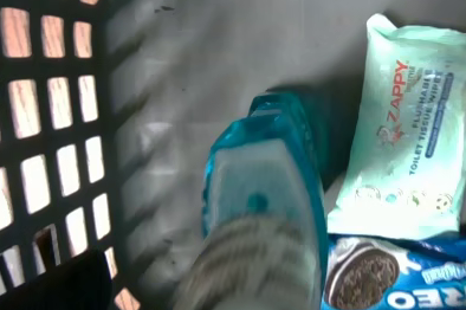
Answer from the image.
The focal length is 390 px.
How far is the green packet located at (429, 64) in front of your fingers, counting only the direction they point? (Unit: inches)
Close to 5.2in.
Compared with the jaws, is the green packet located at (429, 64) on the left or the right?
Looks like right.
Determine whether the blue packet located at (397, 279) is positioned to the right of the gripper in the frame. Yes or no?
yes
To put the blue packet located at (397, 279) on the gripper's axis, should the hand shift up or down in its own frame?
Go down.
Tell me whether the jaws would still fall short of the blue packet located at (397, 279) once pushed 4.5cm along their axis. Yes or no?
yes
